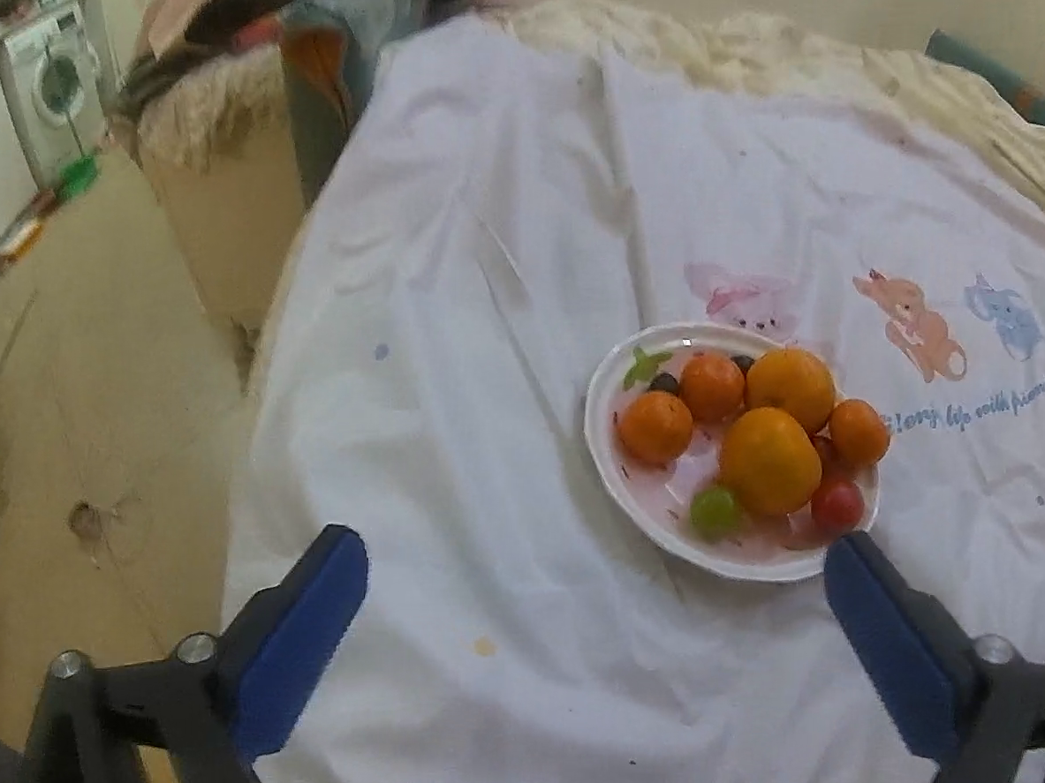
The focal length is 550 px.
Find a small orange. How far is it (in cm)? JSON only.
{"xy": [657, 426], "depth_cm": 31.0}
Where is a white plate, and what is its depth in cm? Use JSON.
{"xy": [657, 498], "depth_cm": 30.9}
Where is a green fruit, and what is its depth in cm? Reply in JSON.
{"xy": [715, 514], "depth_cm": 28.6}
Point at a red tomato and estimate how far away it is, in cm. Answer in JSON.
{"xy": [838, 506], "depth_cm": 28.1}
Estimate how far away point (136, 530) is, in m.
0.665
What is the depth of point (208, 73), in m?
0.506
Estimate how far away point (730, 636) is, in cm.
25.7
